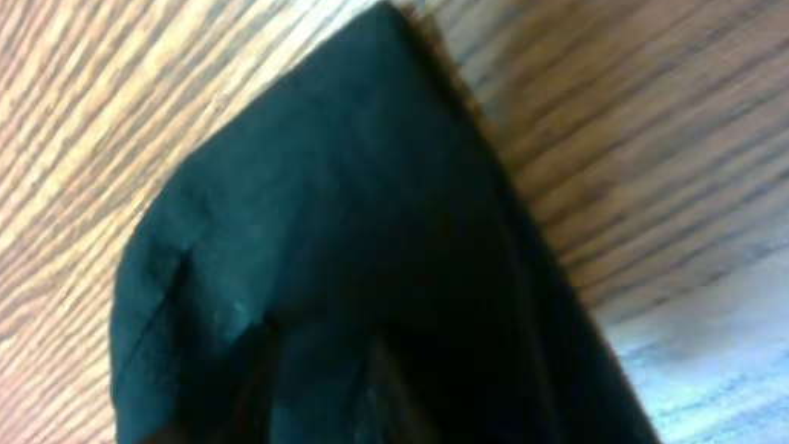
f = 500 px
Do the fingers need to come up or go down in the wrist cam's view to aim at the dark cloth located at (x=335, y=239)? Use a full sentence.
Going by the hand-eye camera, the hand must shift toward the dark cloth located at (x=335, y=239) up.
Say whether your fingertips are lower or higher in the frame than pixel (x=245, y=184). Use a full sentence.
In the frame, the fingertips appear lower than pixel (x=245, y=184).
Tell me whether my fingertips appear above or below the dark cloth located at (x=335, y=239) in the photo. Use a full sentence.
In the photo, the fingertips are below the dark cloth located at (x=335, y=239).
